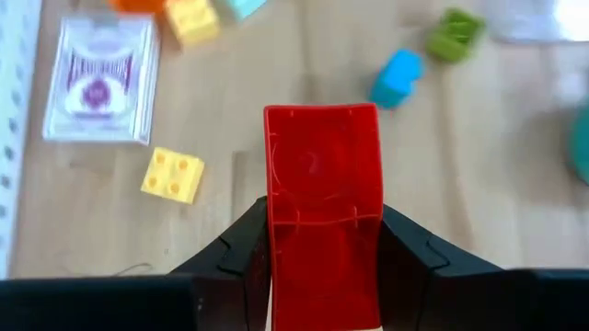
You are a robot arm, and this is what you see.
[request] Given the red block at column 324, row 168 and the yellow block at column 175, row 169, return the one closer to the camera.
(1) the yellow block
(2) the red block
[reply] 2
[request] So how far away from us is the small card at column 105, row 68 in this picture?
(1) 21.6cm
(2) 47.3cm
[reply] 1
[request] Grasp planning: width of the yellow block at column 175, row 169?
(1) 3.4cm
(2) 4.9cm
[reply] 1
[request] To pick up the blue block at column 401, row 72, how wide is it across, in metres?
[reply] 0.025m
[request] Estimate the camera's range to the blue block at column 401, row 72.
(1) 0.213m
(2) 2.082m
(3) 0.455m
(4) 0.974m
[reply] 1
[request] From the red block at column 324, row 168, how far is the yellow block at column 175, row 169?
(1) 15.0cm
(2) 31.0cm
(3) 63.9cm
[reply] 1
